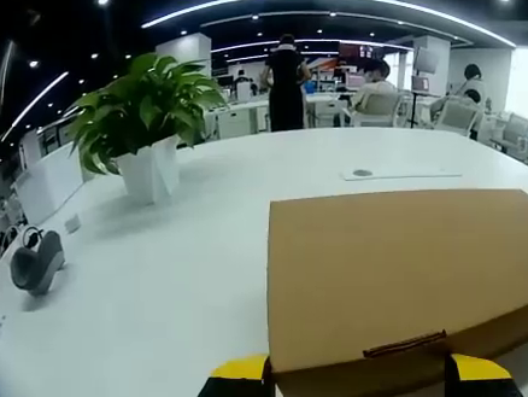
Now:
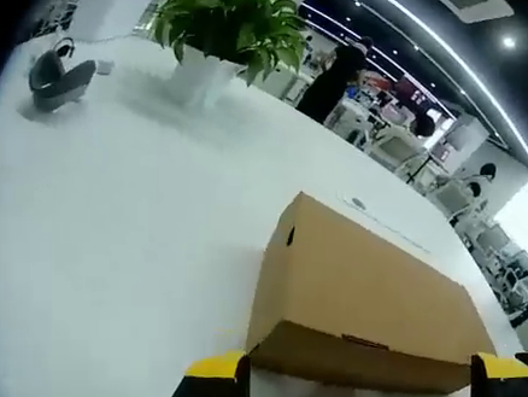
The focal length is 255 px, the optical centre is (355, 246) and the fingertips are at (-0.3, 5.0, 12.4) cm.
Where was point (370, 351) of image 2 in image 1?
[420, 349]
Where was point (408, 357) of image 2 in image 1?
[478, 327]
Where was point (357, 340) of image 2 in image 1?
[390, 349]
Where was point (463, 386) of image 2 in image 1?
out of view
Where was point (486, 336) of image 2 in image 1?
out of view
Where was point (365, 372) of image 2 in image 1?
[426, 369]
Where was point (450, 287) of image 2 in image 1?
[505, 197]
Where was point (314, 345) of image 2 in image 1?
[340, 378]
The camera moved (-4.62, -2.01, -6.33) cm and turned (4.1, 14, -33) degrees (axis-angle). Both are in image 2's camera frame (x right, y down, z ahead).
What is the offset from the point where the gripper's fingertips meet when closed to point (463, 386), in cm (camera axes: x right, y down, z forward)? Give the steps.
In image 1: out of view, so can't triangulate
Estimated depth ≈ 28.6 cm
Right of the camera ≈ 14.7 cm
Down from the camera ≈ 19.0 cm
From the fingertips = (right, down, depth) - fingertips = (14.7, 19.0, 28.6) - (-0.3, 5.0, 12.4) = (15.0, 14.0, 16.2) cm
Would the fingertips close on that exact spot? no
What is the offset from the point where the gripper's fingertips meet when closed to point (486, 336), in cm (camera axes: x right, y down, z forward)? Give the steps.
In image 1: out of view, so can't triangulate
Estimated depth ≈ 29.9 cm
Right of the camera ≈ 17.9 cm
Down from the camera ≈ 12.2 cm
From the fingertips = (right, down, depth) - fingertips = (17.9, 12.2, 29.9) - (-0.3, 5.0, 12.4) = (18.2, 7.2, 17.5) cm
Would the fingertips close on that exact spot? no
